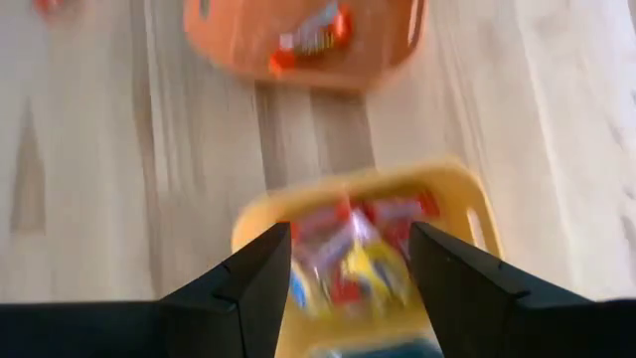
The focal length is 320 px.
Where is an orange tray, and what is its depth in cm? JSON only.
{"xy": [229, 50], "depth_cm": 26.5}
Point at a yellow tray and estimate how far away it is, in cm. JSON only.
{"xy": [467, 199], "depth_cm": 20.6}
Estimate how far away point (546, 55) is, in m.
0.263
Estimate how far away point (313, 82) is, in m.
0.239
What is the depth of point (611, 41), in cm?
26.2
